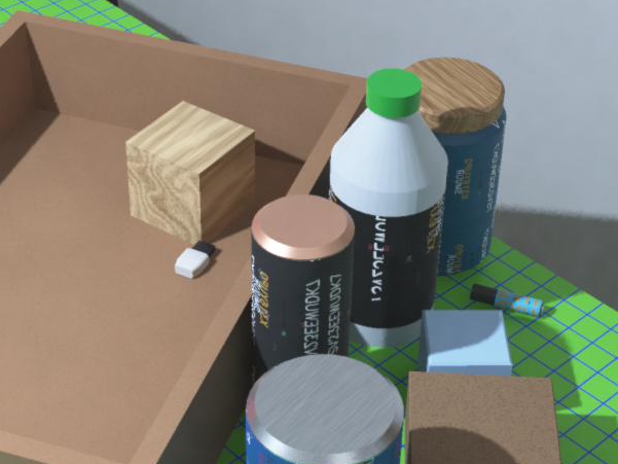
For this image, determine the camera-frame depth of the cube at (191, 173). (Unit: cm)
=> That's 91.8cm.
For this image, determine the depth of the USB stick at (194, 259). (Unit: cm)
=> That's 92.8cm.
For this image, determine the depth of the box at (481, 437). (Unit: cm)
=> That's 77.0cm.
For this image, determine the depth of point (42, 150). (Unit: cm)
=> That's 103.2cm.
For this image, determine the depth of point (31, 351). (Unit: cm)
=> That's 87.2cm.
